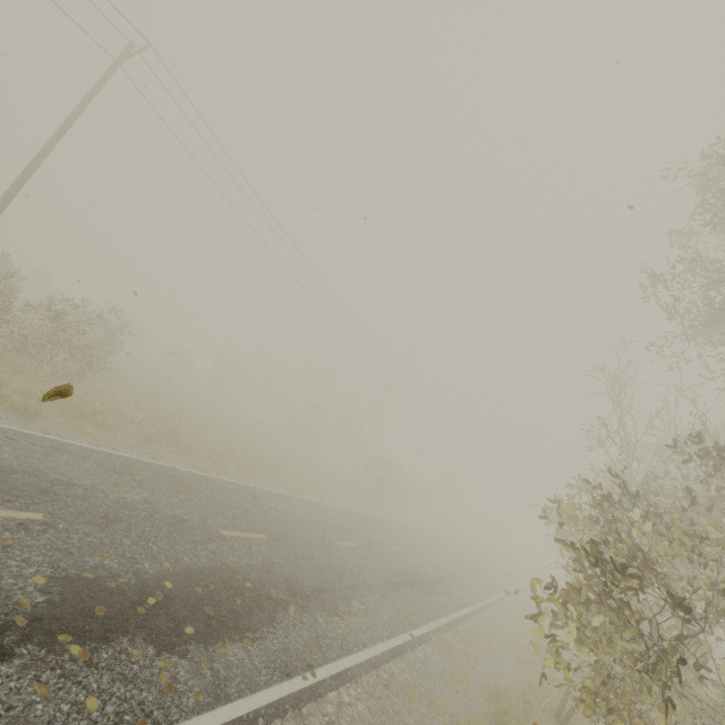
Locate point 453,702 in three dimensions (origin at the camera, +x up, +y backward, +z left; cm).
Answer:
(-697, -742, -187)

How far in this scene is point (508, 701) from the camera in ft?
24.7

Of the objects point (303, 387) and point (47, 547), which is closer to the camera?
point (47, 547)

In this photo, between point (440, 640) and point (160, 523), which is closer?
point (160, 523)

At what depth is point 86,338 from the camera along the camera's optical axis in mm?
13242

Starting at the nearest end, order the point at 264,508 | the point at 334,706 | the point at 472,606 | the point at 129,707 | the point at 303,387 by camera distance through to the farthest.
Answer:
1. the point at 129,707
2. the point at 334,706
3. the point at 264,508
4. the point at 472,606
5. the point at 303,387

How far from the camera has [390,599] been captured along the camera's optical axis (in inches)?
398

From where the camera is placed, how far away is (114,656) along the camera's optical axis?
4066 mm

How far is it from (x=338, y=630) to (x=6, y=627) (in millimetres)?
5348

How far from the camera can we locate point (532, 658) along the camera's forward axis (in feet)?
39.7

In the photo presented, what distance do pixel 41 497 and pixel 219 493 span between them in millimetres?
5063

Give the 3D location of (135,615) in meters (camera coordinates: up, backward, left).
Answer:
(-3.30, -4.72, 2.96)

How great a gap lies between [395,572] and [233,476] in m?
6.86

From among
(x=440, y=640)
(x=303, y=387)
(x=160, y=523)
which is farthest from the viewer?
(x=303, y=387)

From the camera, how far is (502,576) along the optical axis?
85.4 feet

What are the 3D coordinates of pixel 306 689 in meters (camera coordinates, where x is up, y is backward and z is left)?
(-4.80, -5.33, 0.82)

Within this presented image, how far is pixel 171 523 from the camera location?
7320 mm

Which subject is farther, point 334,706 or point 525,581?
point 525,581

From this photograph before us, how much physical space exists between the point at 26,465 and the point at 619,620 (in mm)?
9400

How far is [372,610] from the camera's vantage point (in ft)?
29.1

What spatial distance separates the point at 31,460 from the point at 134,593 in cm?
373

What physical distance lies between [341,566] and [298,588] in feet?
9.10
